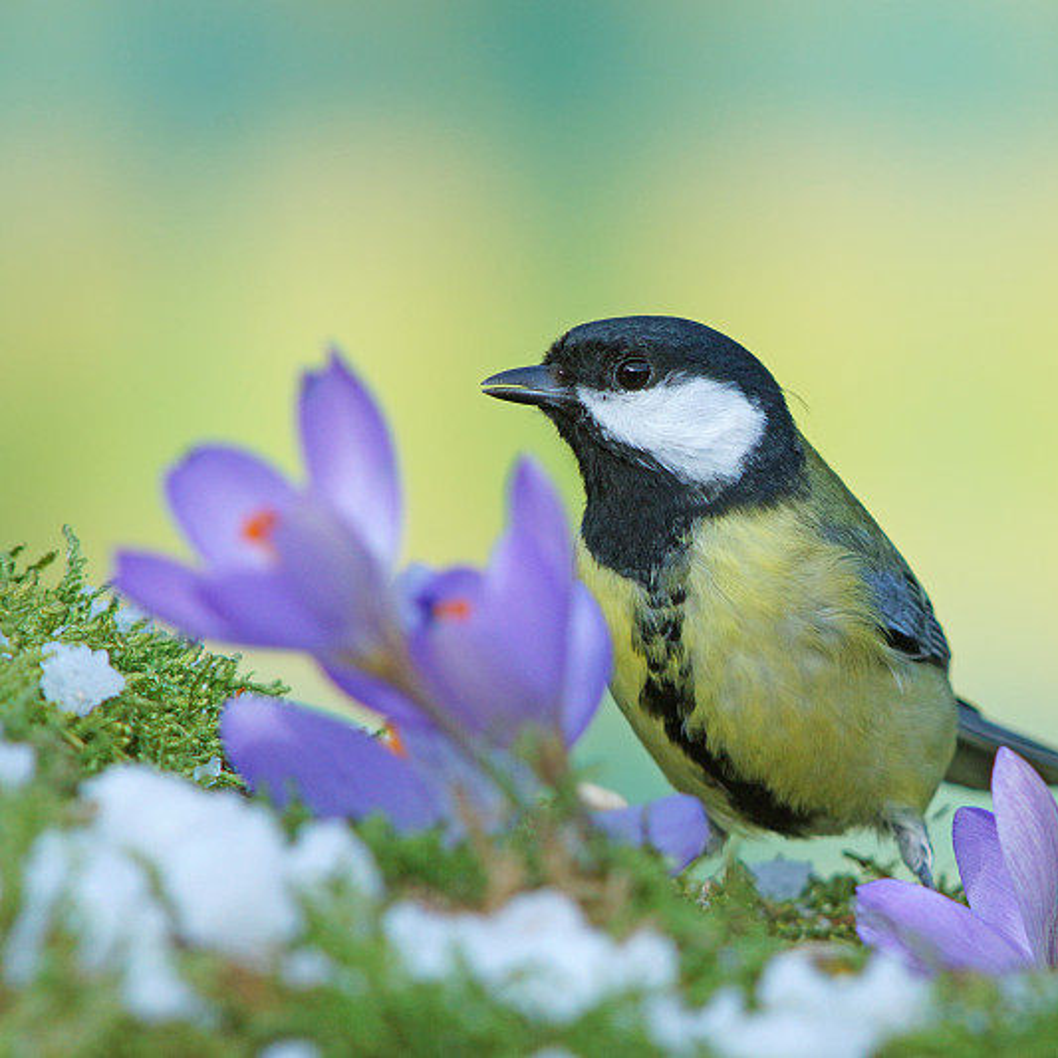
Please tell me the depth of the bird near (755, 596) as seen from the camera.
28.1 centimeters.
